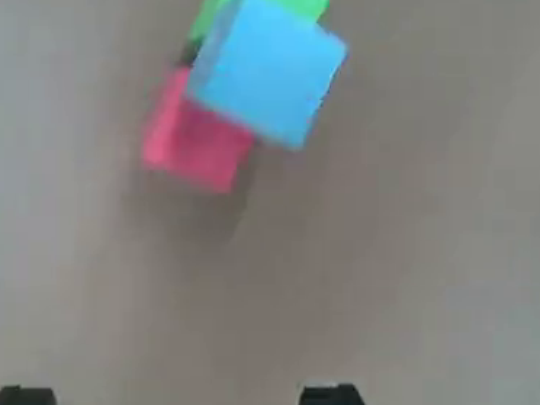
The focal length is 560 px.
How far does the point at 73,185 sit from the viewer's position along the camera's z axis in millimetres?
385

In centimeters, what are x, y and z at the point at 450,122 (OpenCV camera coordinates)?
(14.3, -6.4, 46.7)

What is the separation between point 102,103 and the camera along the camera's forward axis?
1.247 feet

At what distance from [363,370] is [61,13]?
1.221ft

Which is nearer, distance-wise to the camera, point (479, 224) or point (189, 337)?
point (189, 337)

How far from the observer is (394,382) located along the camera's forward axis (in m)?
0.506

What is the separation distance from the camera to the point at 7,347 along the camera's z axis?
39.4 cm

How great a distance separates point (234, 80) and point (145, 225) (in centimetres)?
15.8

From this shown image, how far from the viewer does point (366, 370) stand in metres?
0.495

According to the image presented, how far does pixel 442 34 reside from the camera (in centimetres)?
44.8

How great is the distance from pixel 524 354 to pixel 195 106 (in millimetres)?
403

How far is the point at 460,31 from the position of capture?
45.2cm

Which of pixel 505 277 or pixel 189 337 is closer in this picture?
pixel 189 337

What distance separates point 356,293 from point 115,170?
22.2 cm

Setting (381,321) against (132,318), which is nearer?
(132,318)

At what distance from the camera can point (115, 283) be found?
0.409 metres

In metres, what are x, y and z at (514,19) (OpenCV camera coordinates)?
(0.191, -0.144, 0.464)

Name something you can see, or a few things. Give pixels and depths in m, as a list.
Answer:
- blue cube [267, 68]: 0.297 m
